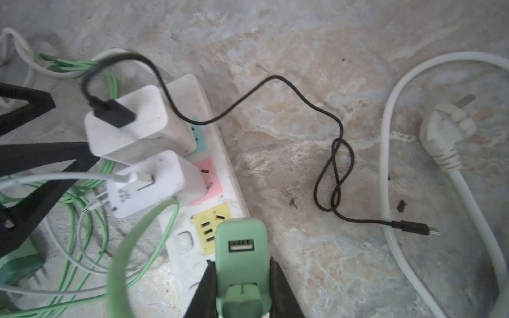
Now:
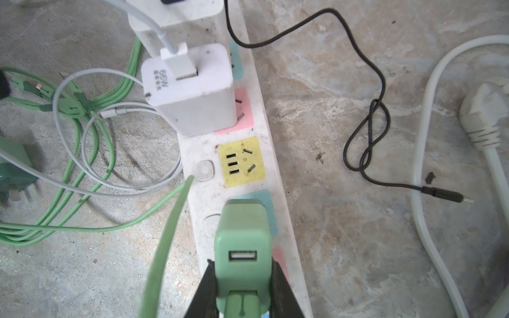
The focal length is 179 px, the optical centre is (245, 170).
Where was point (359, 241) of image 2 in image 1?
[342, 279]
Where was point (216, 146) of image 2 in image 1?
[191, 217]
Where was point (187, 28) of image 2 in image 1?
[140, 142]
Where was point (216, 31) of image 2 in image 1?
[167, 135]
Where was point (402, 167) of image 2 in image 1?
[373, 199]
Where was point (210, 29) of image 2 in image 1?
[161, 136]
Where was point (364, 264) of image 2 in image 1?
[351, 302]
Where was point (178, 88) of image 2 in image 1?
[139, 197]
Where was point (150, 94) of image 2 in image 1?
[116, 207]
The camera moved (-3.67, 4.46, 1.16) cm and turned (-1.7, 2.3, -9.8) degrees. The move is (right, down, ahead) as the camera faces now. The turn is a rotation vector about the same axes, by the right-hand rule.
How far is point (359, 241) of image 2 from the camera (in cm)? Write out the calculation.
Match in image 1: (342, 279)
Lens distortion: small, but non-square pixels can throw off triangulation
Depth by eye ≈ 16.4 cm
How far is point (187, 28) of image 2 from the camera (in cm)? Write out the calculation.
Match in image 1: (140, 142)
Lens distortion: small, but non-square pixels can throw off triangulation
Depth by eye ≈ 10.3 cm
